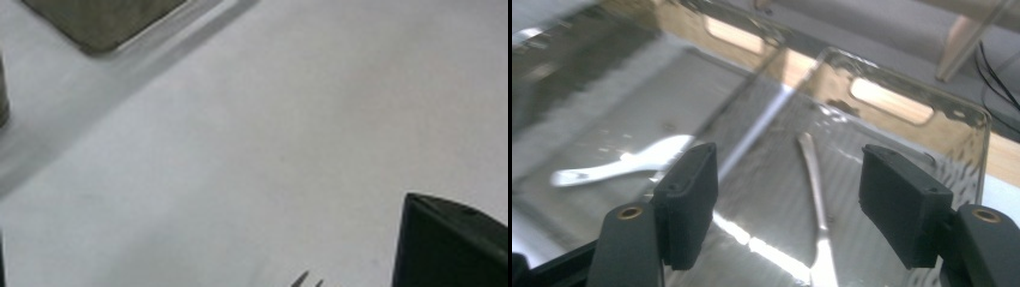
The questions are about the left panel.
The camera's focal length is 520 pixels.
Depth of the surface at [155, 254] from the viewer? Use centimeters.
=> About 19.0 cm.
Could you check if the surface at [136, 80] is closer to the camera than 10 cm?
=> No.
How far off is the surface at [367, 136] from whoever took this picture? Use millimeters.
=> About 254 mm.
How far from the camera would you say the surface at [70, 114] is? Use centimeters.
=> 21.6 cm.
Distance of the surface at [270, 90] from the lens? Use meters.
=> Roughly 0.256 m.
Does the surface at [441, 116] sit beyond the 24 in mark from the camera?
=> No.
